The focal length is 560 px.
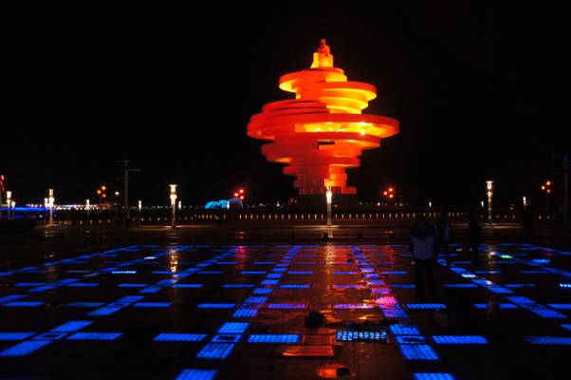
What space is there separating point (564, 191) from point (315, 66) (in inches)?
1654

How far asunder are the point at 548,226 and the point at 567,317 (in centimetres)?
3580

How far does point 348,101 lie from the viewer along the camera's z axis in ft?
222

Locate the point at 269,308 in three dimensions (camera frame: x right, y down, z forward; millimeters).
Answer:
(-307, 2316, 11023)

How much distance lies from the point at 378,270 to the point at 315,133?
48311 mm

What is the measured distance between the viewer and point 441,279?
15.0m

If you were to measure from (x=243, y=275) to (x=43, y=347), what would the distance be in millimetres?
8444

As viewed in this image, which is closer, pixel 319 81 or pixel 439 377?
pixel 439 377

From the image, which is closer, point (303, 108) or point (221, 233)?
point (221, 233)

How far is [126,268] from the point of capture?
1834 centimetres

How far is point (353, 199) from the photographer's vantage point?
72.9m

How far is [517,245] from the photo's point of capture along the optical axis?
26.4m

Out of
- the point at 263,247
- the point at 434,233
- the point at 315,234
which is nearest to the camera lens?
the point at 434,233

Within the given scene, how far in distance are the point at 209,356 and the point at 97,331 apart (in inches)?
103

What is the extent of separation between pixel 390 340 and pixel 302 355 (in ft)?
5.15

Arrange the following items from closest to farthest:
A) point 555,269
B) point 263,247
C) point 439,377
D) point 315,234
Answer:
point 439,377, point 555,269, point 263,247, point 315,234

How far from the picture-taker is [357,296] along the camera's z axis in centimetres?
1236

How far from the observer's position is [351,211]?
6806 cm

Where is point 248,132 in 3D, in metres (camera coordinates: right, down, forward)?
(-4.70, -7.39, 72.38)

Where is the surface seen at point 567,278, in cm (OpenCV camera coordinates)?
(744, 234, 1481)

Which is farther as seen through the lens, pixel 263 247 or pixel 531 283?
pixel 263 247

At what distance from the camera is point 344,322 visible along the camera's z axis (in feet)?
31.7

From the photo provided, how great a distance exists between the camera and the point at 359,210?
6944 cm
